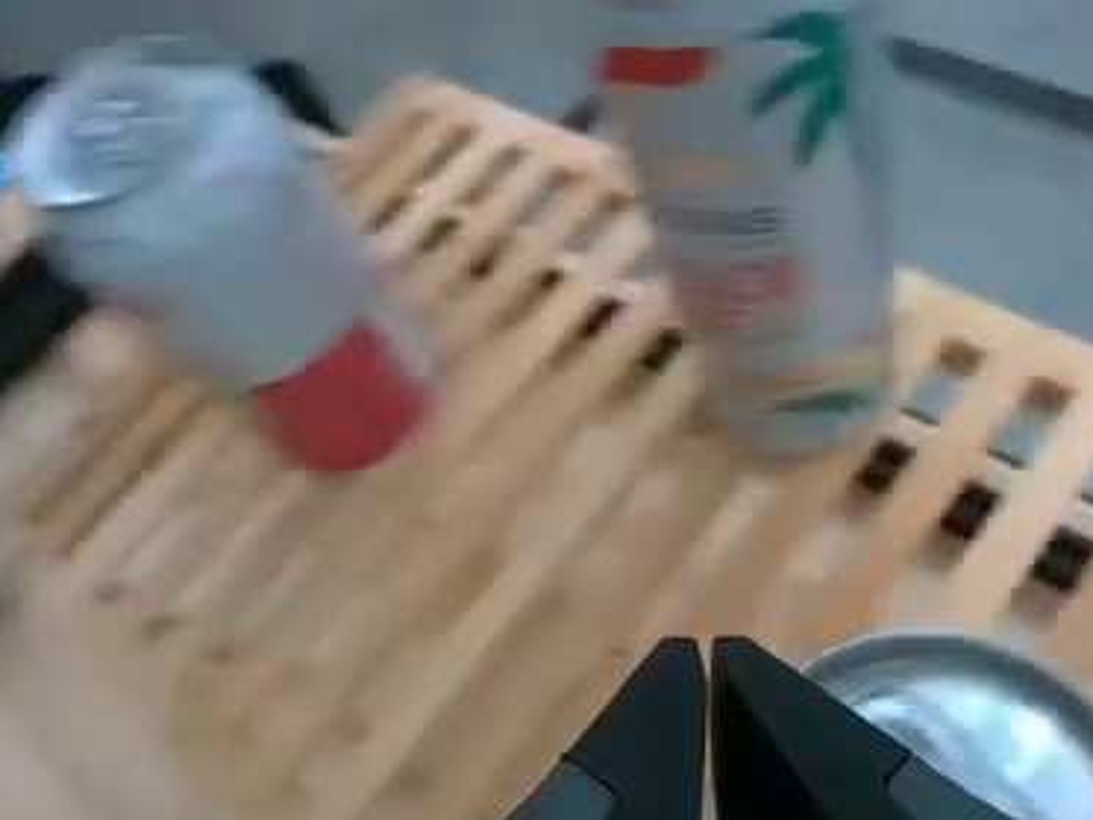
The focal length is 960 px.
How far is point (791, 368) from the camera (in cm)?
23.5
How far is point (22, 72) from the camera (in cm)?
235.3
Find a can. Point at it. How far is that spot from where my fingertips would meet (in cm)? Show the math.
Where the fingertips would meet: at (721, 684), depth ≈ 10.9 cm
Can: at (160, 166), depth ≈ 21.0 cm
Forward = object depth − fingertip depth = 21.0 − 10.9 = 10.1 cm
Right of the fingertips ≈ -11.4 cm
Down from the fingertips ≈ -9.7 cm
Distance = √(forward² + right² + down²) = √(10.1² + (-11.4)² + (-9.7)²) = 18.1 cm
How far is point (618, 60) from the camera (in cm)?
16.5
